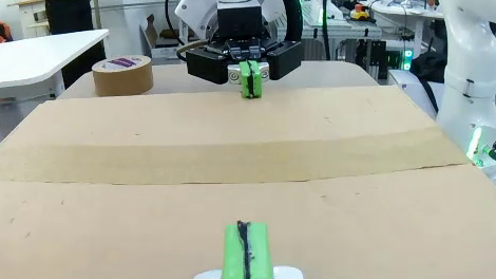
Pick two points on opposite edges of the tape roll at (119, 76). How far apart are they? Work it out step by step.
Actual size ≈ 10.6 cm
Opposite edges: (94, 79), (152, 73)
Size in the image = √((152 - 94)² + (79 - 73)²) = 58 px
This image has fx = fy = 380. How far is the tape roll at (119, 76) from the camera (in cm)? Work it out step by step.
Depth = focal length · actual size / size in the image = 380 · 10.6 / 58 = 69.4 cm
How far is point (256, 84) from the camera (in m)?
0.335
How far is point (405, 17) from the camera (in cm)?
210.4
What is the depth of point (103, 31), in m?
1.338
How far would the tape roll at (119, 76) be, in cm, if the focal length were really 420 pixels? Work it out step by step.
Depth = focal length · actual size / size in the image = 420 · 10.6 / 58 = 76.8 cm
